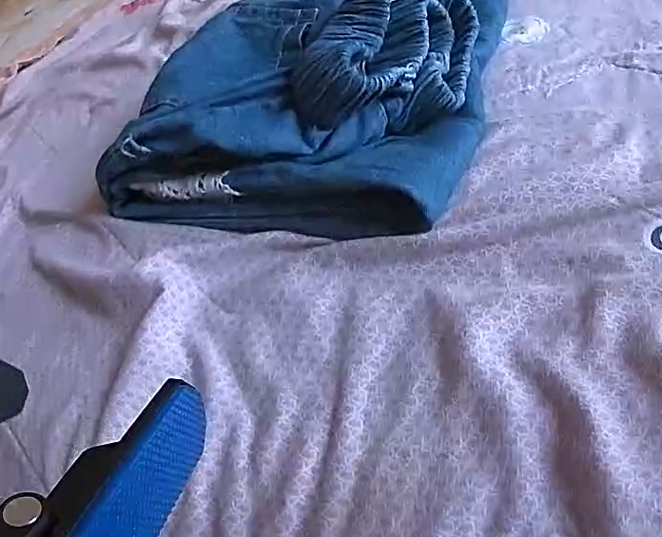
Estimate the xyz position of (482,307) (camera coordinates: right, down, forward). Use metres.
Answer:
(0.052, 0.014, 0.196)

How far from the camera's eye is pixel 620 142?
0.714ft

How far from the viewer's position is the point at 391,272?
0.720ft

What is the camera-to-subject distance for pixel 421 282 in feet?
0.698

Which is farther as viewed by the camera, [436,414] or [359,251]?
[359,251]

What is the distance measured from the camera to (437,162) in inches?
8.75

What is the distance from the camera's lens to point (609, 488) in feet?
0.462

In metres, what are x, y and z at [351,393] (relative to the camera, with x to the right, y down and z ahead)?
(0.006, 0.042, 0.195)

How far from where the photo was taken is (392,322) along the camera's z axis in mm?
206

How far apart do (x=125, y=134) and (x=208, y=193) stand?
0.051 meters

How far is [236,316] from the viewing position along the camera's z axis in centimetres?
23.4

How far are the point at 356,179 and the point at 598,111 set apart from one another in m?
0.121

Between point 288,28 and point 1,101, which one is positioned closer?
point 288,28

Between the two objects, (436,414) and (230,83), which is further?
(230,83)

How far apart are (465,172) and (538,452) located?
121 millimetres

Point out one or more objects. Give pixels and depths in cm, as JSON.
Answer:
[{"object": "pants", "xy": [319, 104], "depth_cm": 23.7}]

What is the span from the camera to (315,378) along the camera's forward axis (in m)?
0.204

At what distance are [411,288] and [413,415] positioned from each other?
5.1cm
